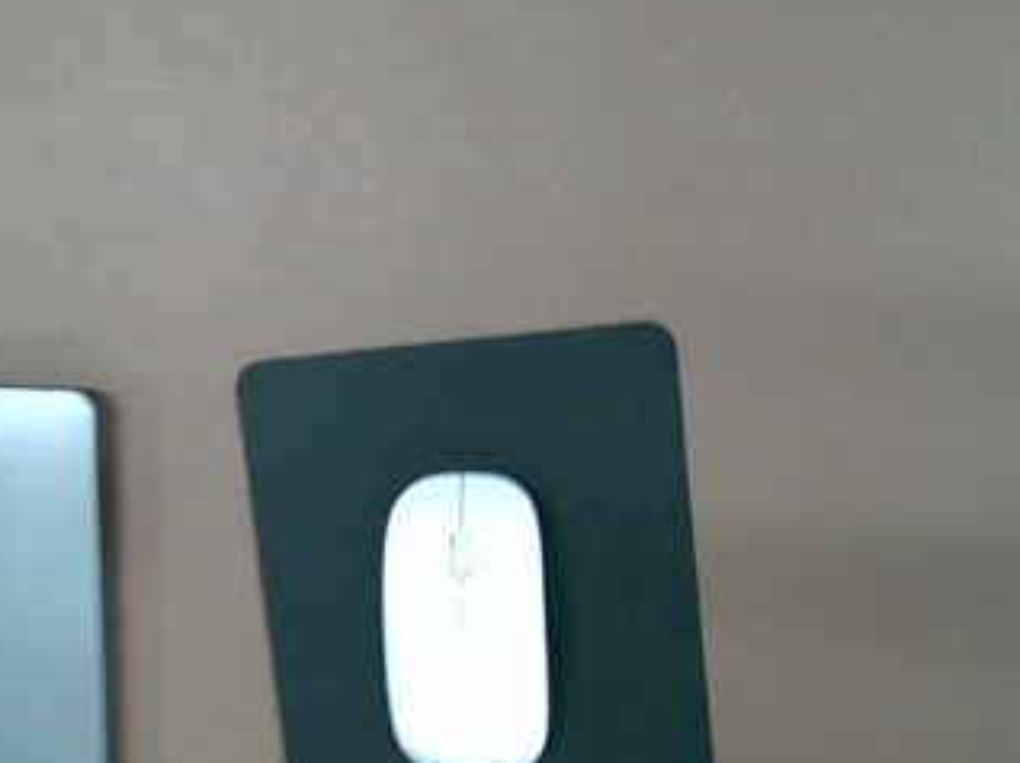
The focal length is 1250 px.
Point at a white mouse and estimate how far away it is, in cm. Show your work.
Location: (466, 594)
Edges: (383, 625), (543, 625)
Span in pixels = 543 − 383 = 160 px
Physical span ≈ 5.8 cm
Depth = focal length × physical span ÷ span in pixels = 1250 × 5.8 ÷ 160 = 45.3 cm
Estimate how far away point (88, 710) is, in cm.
49.4
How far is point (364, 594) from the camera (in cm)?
47.3
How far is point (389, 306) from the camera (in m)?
0.46
